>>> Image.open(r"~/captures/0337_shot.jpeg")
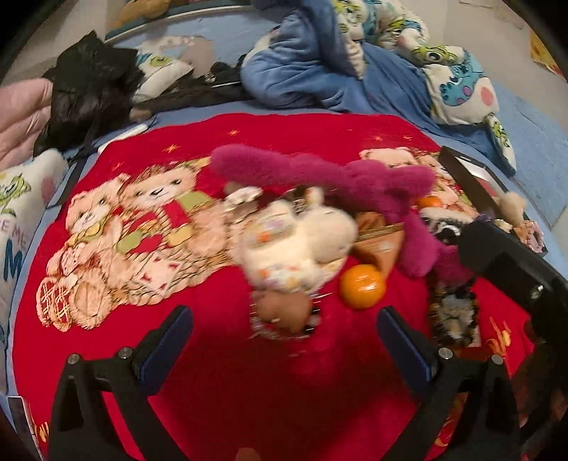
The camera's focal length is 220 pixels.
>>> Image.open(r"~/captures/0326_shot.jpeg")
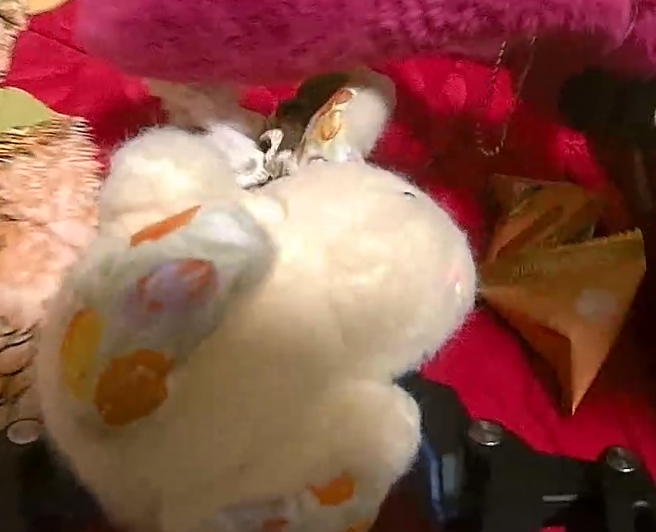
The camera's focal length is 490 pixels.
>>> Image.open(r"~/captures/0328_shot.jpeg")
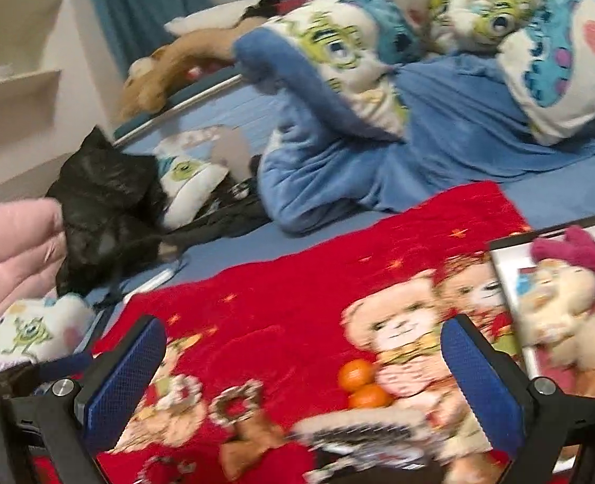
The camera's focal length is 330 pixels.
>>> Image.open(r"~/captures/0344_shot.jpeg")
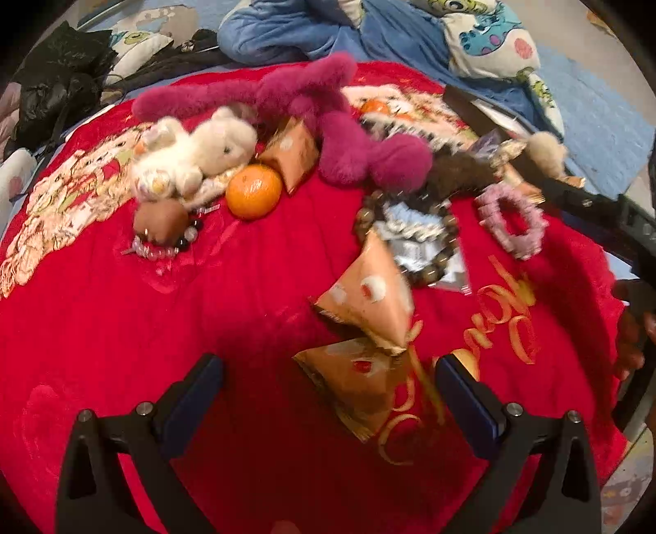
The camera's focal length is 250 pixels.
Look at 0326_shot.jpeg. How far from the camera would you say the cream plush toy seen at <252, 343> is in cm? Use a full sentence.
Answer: The camera is separated from the cream plush toy seen at <252, 343> by 7.1 cm.
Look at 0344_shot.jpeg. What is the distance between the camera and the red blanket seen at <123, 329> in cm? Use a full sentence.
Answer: From where the picture was taken, the red blanket seen at <123, 329> is about 11.2 cm away.
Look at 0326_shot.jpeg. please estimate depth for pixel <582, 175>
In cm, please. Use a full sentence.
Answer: Looking through the camera, pixel <582, 175> is about 21.6 cm away.
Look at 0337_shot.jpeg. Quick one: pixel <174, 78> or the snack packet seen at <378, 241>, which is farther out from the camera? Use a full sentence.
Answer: Between the snack packet seen at <378, 241> and pixel <174, 78>, the greater distance from the camera belongs to pixel <174, 78>.
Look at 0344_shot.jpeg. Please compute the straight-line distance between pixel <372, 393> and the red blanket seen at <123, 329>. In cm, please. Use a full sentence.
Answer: The estimated distance from the red blanket seen at <123, 329> to pixel <372, 393> is 14.4 cm.
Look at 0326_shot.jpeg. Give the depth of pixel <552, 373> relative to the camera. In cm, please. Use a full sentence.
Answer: The range from the camera to pixel <552, 373> is 15.1 cm.
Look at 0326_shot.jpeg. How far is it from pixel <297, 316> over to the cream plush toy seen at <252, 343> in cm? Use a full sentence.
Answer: The distance from pixel <297, 316> to the cream plush toy seen at <252, 343> is 0.8 cm.
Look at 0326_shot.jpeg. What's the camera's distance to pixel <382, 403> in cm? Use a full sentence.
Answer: The image puts pixel <382, 403> at a depth of 7.6 cm.
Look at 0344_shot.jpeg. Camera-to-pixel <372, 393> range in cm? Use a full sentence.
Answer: From the lens, pixel <372, 393> is about 9.3 cm away.
